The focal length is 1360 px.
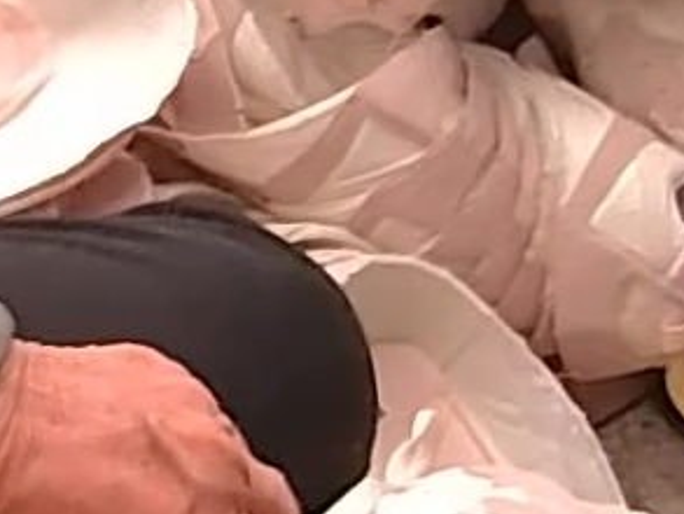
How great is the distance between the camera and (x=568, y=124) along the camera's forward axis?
0.739 m

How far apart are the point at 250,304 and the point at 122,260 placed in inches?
1.74

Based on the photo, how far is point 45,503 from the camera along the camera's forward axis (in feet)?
0.946

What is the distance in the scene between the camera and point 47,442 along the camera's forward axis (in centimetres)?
29.2

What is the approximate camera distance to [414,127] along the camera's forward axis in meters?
0.692

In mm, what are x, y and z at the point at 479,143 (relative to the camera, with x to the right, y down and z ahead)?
(70, -57, 710)

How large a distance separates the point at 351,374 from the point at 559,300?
0.291m

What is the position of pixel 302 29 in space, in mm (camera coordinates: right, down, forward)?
(-24, -132, 803)

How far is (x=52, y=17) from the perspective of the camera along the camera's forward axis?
66.8 centimetres

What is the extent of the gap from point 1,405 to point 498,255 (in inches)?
17.86

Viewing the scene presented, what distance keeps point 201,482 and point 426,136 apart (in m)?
0.420

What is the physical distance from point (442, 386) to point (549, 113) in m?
0.160

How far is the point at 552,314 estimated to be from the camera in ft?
2.349

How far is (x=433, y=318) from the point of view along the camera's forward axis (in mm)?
693

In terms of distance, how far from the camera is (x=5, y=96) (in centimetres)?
66.2

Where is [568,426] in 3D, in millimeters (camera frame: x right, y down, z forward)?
(113, 86, 687)

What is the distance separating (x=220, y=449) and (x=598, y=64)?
54.4cm

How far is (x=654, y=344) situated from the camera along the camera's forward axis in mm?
708
